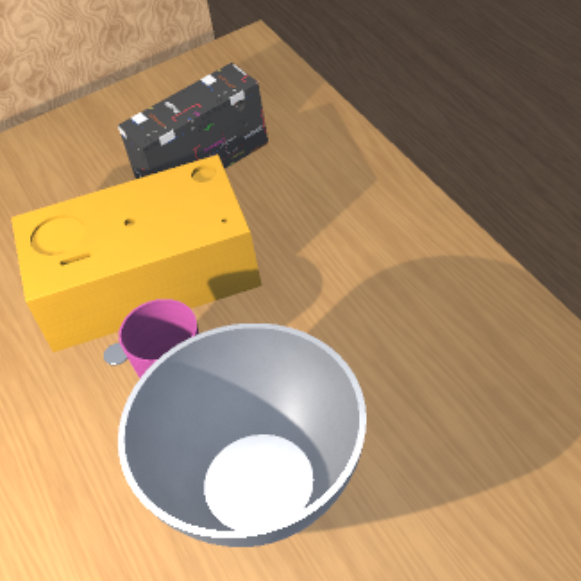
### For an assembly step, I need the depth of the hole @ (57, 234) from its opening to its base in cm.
0.4

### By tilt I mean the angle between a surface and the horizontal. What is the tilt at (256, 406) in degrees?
58

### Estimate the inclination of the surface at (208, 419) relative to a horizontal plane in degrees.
59

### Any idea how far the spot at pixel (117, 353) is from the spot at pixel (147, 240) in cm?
10.4

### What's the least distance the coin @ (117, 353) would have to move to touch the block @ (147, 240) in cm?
1.4

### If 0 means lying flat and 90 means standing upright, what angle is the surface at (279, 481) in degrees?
0

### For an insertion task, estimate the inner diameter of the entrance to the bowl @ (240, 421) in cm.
16.6

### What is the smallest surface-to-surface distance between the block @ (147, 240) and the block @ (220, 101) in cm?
3.4

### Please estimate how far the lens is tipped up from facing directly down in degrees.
41

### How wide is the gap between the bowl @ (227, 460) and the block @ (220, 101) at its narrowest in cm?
25.3

